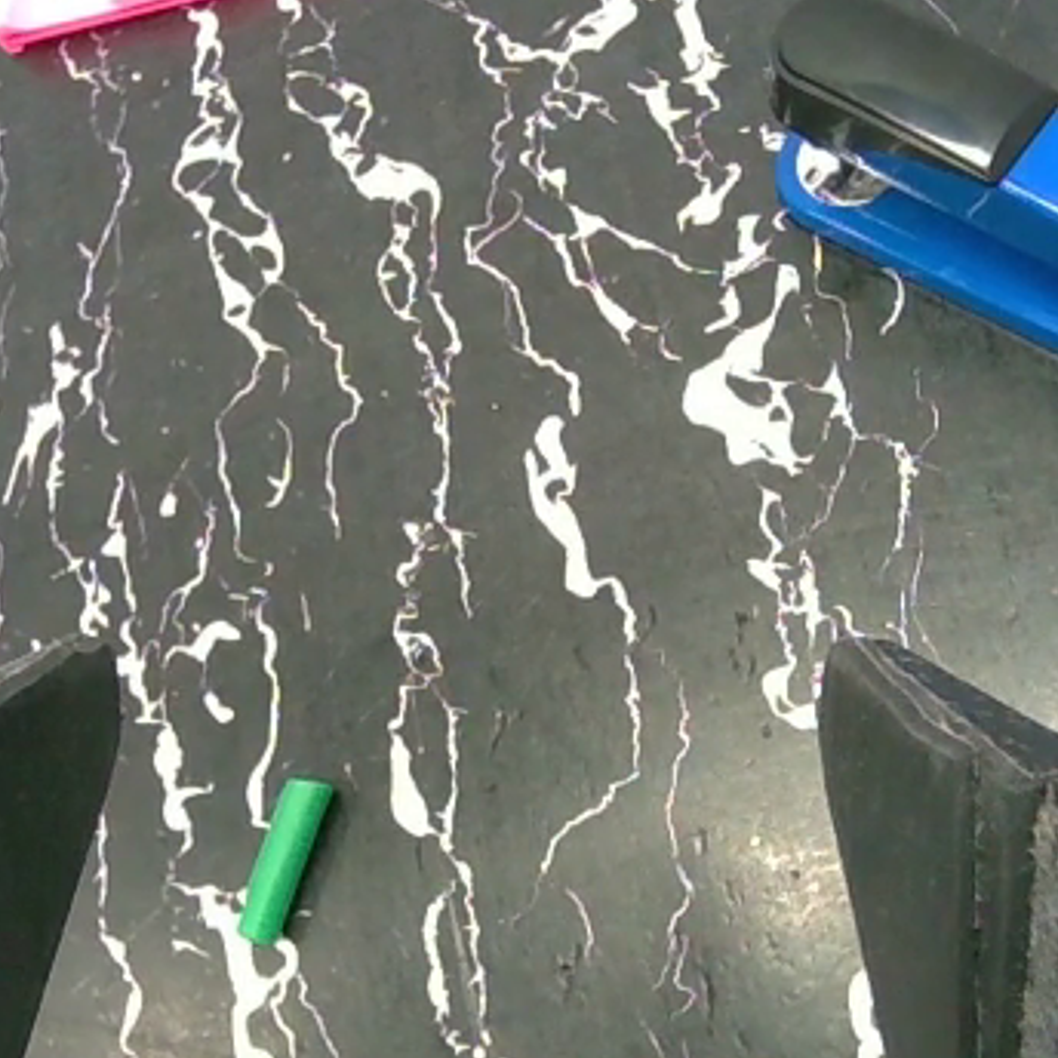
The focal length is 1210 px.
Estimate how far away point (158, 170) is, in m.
0.415
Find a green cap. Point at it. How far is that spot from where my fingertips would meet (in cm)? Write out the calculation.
Where the fingertips would meet: pixel (465, 661), depth ≈ 14.9 cm
Green cap: pixel (306, 798), depth ≈ 30.5 cm
Forward = object depth − fingertip depth = 30.5 − 14.9 = 15.6 cm
Right of the fingertips ≈ -4.9 cm
Down from the fingertips ≈ 5.2 cm
Straight-line distance = √(forward² + right² + down²) = √(15.6² + (-4.9)² + 5.2²) = 17.2 cm
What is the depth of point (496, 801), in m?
0.298
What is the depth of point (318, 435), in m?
0.354
